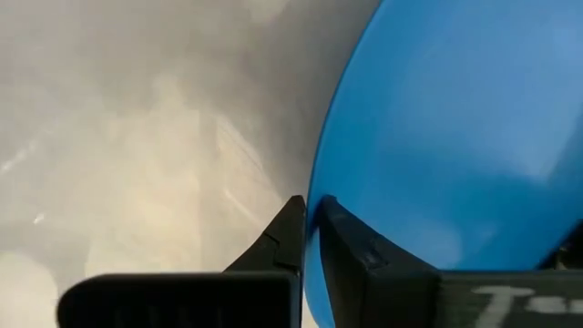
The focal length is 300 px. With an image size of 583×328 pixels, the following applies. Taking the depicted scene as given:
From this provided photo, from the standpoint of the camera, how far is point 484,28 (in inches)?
4.63

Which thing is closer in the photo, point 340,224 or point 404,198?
point 340,224

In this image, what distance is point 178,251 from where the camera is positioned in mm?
179

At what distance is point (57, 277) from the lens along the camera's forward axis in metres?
0.170

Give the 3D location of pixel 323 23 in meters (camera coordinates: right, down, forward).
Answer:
(0.014, -0.060, 0.126)

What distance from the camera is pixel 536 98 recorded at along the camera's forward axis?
13.8 centimetres

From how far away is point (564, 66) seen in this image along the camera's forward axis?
0.438ft

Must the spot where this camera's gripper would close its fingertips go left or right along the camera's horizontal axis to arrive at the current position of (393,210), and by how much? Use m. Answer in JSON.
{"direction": "right", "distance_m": 0.038}

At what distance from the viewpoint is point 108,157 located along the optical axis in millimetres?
138

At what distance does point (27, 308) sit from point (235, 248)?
12.9cm

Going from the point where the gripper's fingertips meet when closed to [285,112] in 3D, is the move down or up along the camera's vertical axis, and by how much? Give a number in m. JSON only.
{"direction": "up", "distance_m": 0.043}

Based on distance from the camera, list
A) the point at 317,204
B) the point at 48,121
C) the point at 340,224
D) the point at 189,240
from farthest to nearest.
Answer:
the point at 189,240 → the point at 48,121 → the point at 317,204 → the point at 340,224

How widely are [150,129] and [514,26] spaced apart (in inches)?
6.39

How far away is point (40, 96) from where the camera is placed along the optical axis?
0.391 ft

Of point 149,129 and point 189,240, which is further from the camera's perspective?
point 189,240

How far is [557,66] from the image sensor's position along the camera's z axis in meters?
0.133

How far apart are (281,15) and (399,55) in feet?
0.164

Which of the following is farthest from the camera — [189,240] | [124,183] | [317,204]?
[189,240]

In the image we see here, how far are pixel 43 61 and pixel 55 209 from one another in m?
0.075

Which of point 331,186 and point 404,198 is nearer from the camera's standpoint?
point 331,186

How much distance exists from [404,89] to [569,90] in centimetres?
8.9

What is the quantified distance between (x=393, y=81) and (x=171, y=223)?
13.6cm

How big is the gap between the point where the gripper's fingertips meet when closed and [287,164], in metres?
0.056

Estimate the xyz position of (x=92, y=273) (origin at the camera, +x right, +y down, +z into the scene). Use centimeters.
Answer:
(-11.8, 6.6, 17.4)

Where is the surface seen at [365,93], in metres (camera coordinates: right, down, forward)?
(0.028, -0.026, 0.112)

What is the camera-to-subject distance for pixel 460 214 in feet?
0.512

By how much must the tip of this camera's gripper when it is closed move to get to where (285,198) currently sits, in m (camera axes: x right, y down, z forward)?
(-0.014, 0.002, 0.064)
